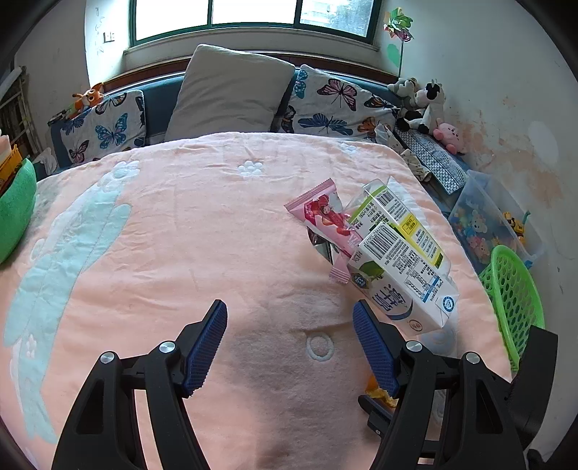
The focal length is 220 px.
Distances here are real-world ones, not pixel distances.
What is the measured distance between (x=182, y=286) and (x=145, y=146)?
1117 millimetres

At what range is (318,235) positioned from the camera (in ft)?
0.845

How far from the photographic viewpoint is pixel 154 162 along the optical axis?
1.116 ft

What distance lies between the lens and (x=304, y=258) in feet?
0.811

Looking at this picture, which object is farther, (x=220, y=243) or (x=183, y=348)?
(x=220, y=243)

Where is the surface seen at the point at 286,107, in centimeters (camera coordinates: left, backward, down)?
(1.0, -94.0, -67.6)

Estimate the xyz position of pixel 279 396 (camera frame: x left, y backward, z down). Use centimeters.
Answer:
(0.8, -15.9, 12.8)

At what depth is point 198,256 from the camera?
0.234 m

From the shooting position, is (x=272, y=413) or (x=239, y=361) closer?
(x=272, y=413)

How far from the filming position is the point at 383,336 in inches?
3.28

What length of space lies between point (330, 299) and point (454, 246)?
0.242 meters

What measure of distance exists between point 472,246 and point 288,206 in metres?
0.843

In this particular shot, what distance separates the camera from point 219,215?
0.273m

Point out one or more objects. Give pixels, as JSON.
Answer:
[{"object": "window", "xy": [253, 16]}]

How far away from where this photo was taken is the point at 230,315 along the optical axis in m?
0.199

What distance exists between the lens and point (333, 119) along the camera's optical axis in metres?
0.932

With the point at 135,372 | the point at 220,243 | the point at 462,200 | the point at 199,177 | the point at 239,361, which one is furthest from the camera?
the point at 462,200

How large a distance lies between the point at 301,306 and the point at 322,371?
0.068 meters
